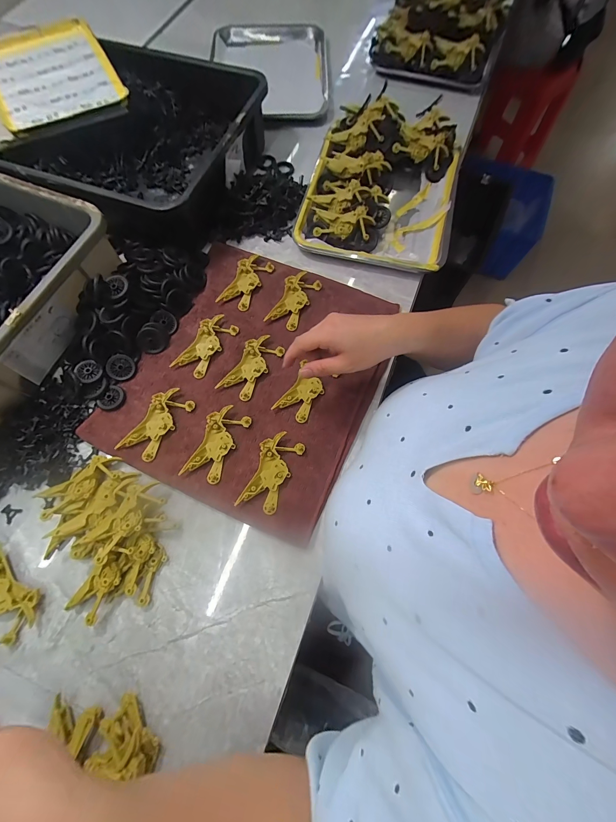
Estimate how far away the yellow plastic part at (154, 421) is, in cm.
41.1
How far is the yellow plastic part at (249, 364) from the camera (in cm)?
44.0
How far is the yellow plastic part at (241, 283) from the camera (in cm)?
49.1
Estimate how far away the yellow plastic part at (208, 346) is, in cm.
45.1
